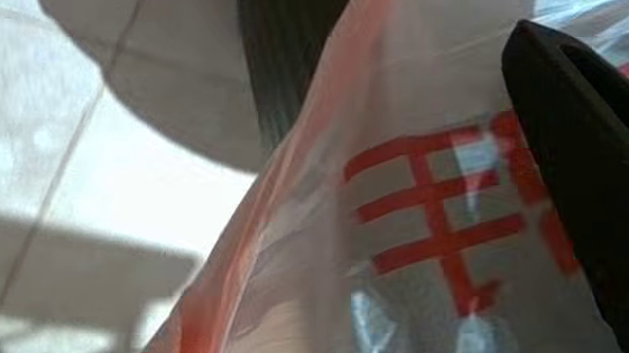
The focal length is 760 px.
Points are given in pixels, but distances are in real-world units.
Compute the norm of the vector from the point at (121, 179) to the point at (97, 68). A rough figure will do. Answer: Approximately 8 cm.
Along the viewing direction, how far away is the point at (26, 72)? A rough figure will do. Answer: Approximately 39 cm.
Depth-wise, how much farther is the point at (43, 313) than the point at (107, 27)? A rough figure will do. Answer: Approximately 12 cm.
Depth reading at the point at (115, 2)? A rough figure will do. Answer: Approximately 37 cm.
What's the distance to the point at (97, 68) from the camera position? A rough figure will do. Answer: Approximately 40 cm.
